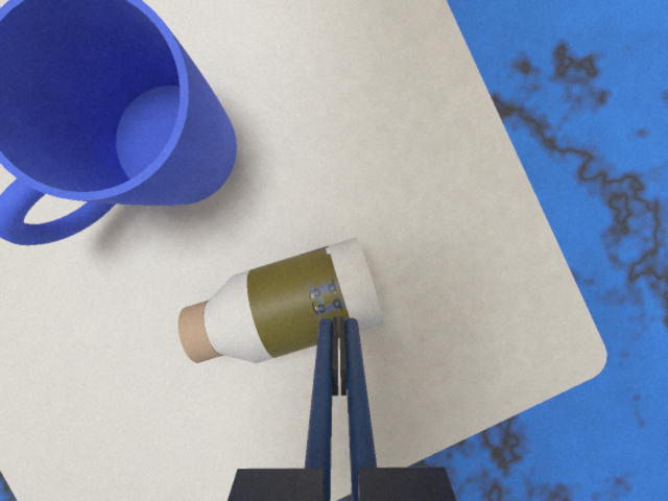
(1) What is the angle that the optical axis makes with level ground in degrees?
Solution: 87
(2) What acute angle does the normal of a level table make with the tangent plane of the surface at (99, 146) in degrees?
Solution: 5
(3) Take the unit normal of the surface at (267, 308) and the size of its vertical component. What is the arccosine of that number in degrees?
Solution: 13
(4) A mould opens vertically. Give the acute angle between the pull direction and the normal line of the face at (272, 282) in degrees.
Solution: 41
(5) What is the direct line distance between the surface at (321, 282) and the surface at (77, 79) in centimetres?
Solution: 14.5
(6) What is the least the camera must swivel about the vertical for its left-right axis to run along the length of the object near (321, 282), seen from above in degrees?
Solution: 17
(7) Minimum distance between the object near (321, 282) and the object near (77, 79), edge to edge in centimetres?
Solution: 4.5
